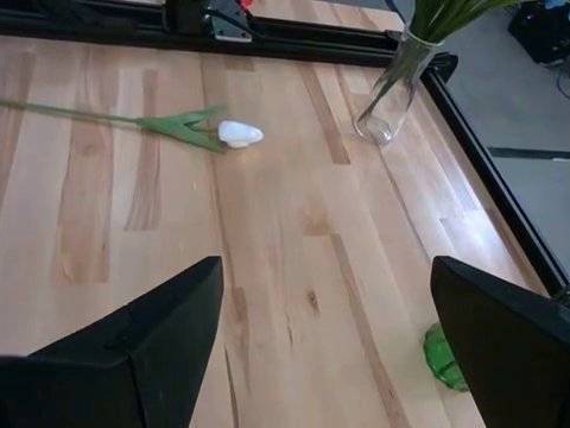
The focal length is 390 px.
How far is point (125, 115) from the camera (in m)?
0.43
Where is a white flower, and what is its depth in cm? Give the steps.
Pixel: (238, 134)
Endpoints: (219, 134), (263, 134)
Apparent size = 263 - 219 = 44 px
Real size: about 4.9 cm
Distance from the camera = focal length * real size / apparent size = 390 * 4.9 / 44 = 43.4 cm
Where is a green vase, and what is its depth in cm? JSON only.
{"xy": [441, 362], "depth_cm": 33.4}
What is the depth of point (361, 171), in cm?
46.8
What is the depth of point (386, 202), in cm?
44.9
